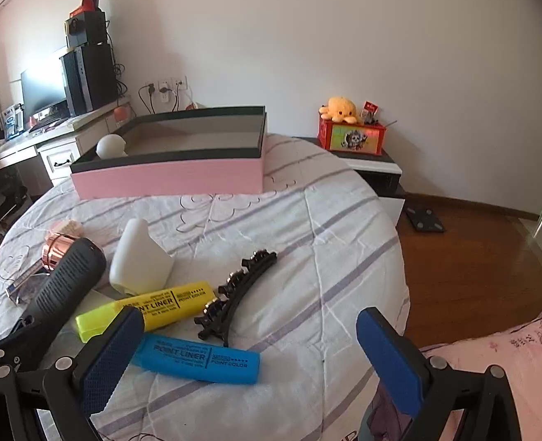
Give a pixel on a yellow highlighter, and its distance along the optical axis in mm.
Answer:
[154, 309], 147 mm

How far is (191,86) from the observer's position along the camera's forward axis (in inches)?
48.53

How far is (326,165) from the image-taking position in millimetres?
370

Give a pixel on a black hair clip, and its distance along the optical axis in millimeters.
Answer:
(236, 295), 177 millimeters

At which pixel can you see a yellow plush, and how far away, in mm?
(340,109), 1126 mm

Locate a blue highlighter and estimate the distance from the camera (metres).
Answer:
[197,357], 0.131 metres

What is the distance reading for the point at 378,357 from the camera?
8.1 cm

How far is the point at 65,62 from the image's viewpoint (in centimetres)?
75.4

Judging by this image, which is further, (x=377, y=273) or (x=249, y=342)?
(x=377, y=273)

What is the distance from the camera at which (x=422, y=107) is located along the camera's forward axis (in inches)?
49.04

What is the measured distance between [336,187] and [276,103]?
1160 millimetres

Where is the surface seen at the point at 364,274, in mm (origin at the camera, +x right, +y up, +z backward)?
(80, -45, -202)

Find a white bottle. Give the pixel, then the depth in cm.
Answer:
[140, 258], 16.6 cm

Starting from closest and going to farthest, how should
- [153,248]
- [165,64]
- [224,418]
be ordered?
[224,418] < [153,248] < [165,64]

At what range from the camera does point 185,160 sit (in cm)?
28.2

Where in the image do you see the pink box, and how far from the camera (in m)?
(171, 171), 0.289 m

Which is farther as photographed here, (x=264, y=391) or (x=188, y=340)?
(x=188, y=340)

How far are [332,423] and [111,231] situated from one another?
0.28m

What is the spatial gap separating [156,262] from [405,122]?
1.59 metres

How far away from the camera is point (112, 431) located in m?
0.09

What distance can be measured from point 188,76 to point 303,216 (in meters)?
1.32

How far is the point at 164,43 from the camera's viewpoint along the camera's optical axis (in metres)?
1.06

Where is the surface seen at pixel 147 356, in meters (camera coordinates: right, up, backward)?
(-0.075, -0.084, -0.127)
